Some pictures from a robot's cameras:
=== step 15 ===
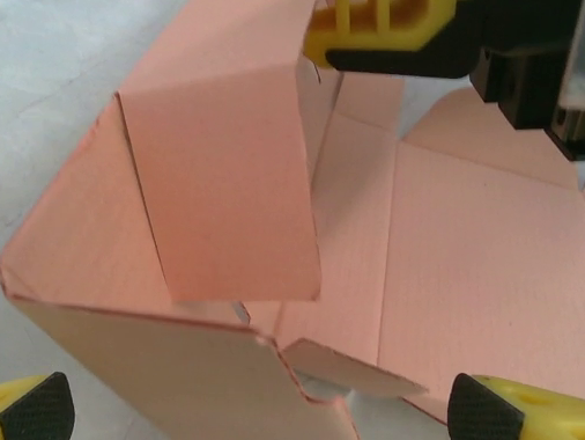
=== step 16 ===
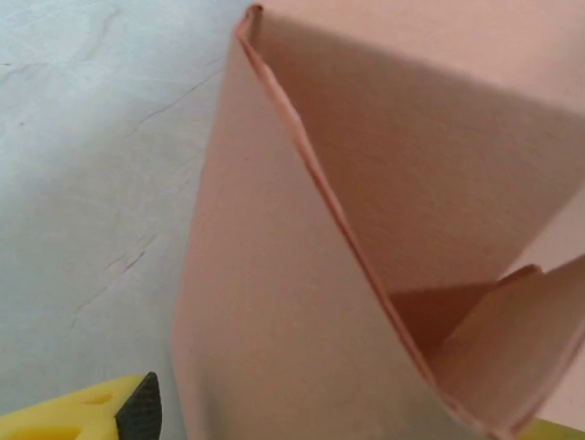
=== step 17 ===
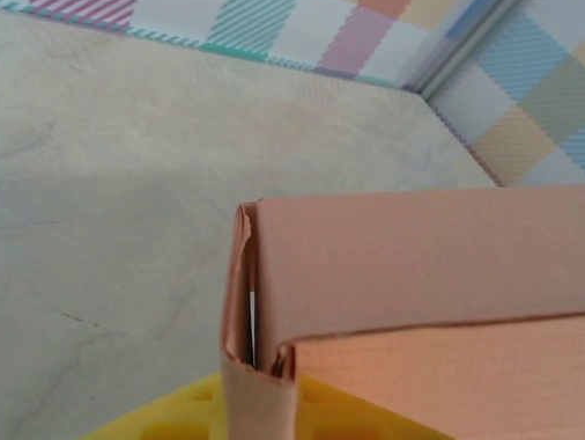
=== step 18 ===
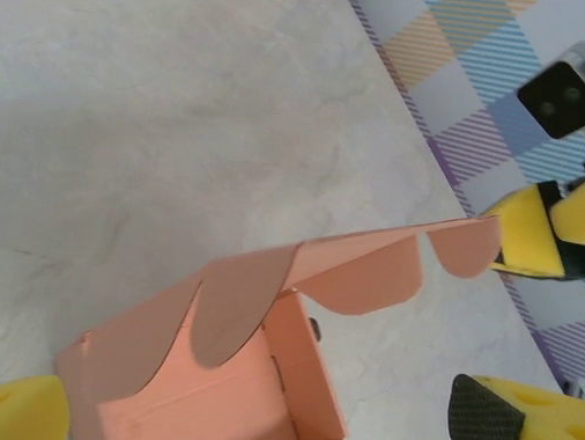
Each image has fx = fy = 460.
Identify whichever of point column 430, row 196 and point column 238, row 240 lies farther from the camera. point column 430, row 196
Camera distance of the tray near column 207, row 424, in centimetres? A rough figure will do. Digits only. 27
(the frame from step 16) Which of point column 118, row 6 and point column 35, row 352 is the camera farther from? point column 118, row 6
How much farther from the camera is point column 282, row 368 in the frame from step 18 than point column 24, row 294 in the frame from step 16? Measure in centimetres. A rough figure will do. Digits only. 19
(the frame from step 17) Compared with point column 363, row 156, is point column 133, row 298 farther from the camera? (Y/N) N.
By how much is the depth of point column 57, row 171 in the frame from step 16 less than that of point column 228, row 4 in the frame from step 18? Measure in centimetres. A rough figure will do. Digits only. 32
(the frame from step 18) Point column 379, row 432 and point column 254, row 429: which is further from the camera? point column 379, row 432
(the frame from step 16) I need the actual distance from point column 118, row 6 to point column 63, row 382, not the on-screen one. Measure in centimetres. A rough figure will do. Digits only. 18
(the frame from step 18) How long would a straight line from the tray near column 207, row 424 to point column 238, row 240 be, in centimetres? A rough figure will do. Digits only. 13
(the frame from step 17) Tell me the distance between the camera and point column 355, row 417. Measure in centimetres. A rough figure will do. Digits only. 7
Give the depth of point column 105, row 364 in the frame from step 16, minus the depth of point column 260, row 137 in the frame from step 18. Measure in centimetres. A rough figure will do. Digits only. -30
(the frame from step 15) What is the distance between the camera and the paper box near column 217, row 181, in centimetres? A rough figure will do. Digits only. 9
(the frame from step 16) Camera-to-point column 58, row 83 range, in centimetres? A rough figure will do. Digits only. 18
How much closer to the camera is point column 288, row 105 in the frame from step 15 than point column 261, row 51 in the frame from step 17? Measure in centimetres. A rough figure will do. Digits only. 45
